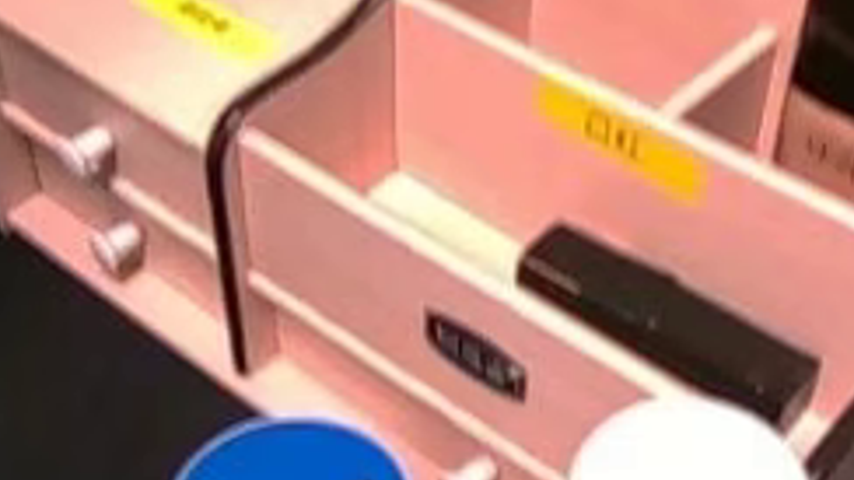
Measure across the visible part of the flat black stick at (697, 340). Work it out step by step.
Physical span ≈ 7.8 cm
Edge pixels: (530, 246), (804, 401)
Span in pixels = √((804 - 530)² + (401 - 246)²) = 315 px
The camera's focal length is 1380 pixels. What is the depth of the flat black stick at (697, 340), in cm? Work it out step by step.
Depth = focal length · physical span / span in pixels = 1380 · 7.8 / 315 = 34.2 cm
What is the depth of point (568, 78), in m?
0.334
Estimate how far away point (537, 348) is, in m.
0.299
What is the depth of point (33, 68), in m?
0.388
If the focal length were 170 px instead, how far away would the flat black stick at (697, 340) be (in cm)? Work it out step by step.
Depth = focal length · physical span / span in pixels = 170 · 7.8 / 315 = 4.2 cm
